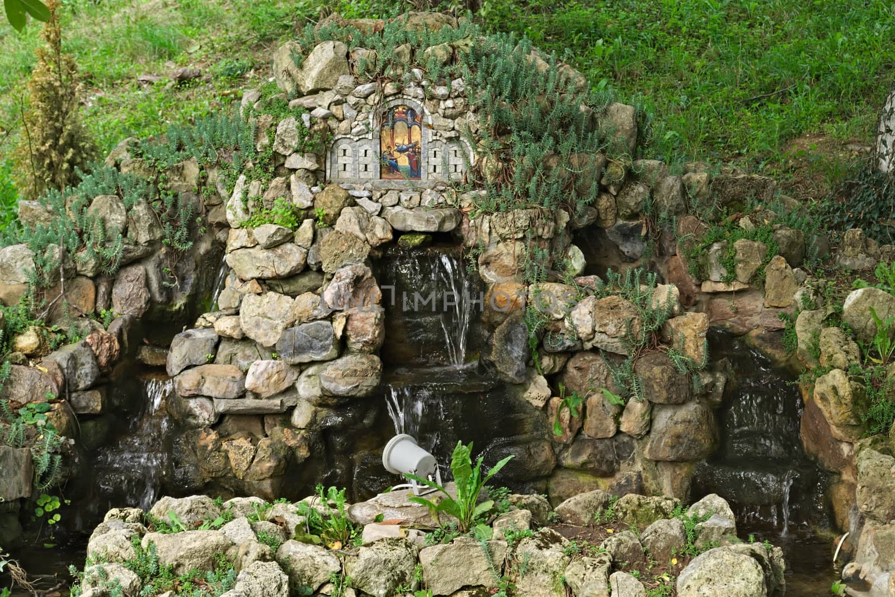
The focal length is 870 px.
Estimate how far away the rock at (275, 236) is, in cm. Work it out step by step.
Endpoints: (257, 242), (291, 229)
Actual size ≈ 35.0 cm
Size in the image = √((291 - 257)² + (242 - 229)²) = 36 px
Distance from the camera = focal length · actual size / size in the image = 870 · 35.0 / 36 = 845.8 cm
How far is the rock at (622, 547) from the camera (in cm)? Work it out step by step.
Endpoints: (613, 534), (637, 568)
Actual size ≈ 26.6 cm
Size in the image = √((637 - 613)² + (568 - 534)²) = 42 px
Distance from the camera = focal length · actual size / size in the image = 870 · 26.6 / 42 = 551.0 cm
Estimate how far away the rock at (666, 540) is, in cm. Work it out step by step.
Endpoints: (647, 552), (683, 523)
Actual size ≈ 29.6 cm
Size in the image = √((683 - 647)² + (552 - 523)²) = 46 px
Distance from the camera = focal length · actual size / size in the image = 870 · 29.6 / 46 = 559.8 cm
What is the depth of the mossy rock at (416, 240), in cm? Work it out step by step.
Endpoints: (397, 241), (431, 240)
Actual size ≈ 33.9 cm
Size in the image = √((431 - 397)² + (241 - 240)²) = 34 px
Distance from the camera = focal length · actual size / size in the image = 870 · 33.9 / 34 = 867.4 cm
